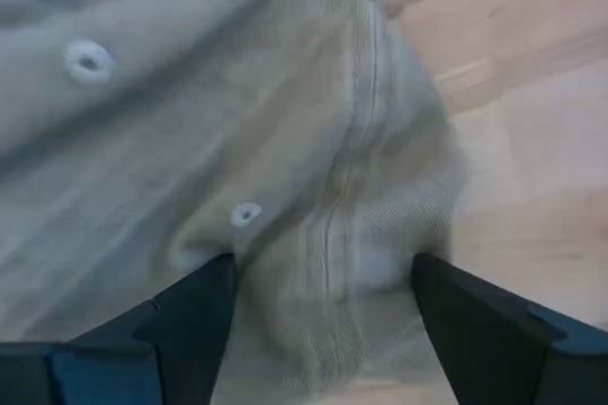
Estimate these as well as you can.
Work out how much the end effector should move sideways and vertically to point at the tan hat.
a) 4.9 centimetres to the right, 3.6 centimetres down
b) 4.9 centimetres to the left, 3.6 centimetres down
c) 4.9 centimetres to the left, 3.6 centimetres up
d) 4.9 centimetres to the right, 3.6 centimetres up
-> c) 4.9 centimetres to the left, 3.6 centimetres up
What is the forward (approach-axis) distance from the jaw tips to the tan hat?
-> 1.9 centimetres
